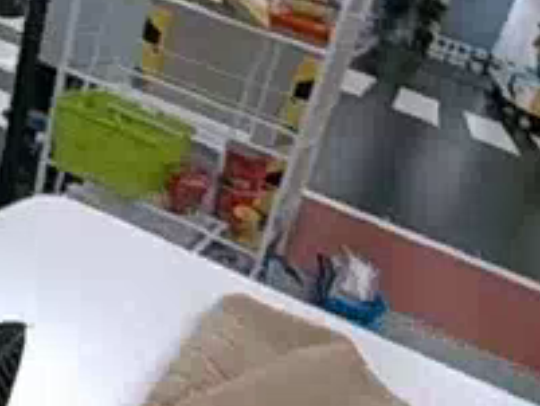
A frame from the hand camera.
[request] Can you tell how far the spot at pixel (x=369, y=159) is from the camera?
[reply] 4.3 meters
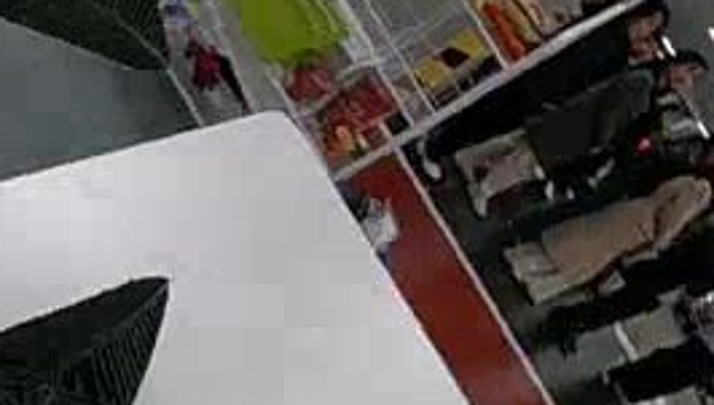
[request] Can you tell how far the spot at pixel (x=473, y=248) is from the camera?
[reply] 3.6 meters
